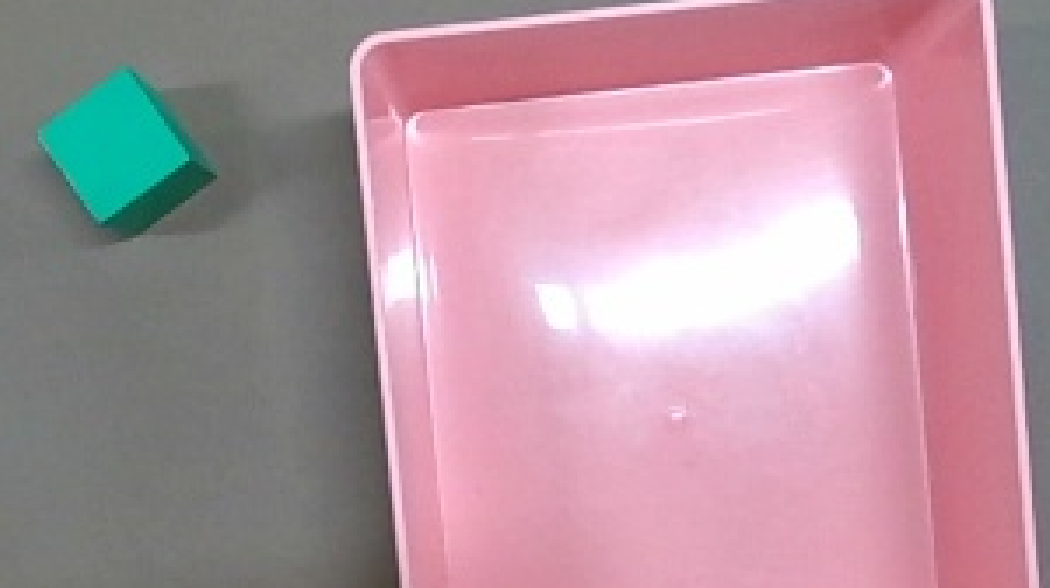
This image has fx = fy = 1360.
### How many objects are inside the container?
None, it's empty.

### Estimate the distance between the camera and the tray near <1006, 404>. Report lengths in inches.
20.4

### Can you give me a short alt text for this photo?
A green block sits on a grey surface beside an empty, shiny pink plastic tray.

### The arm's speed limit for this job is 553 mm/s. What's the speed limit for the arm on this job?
The arm's speed limit is 553 mm/s.

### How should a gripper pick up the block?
Close the jaws gently on two opposite side faces, turning the gripper to match its angle.

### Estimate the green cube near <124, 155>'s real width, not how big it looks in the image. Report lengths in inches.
2.1

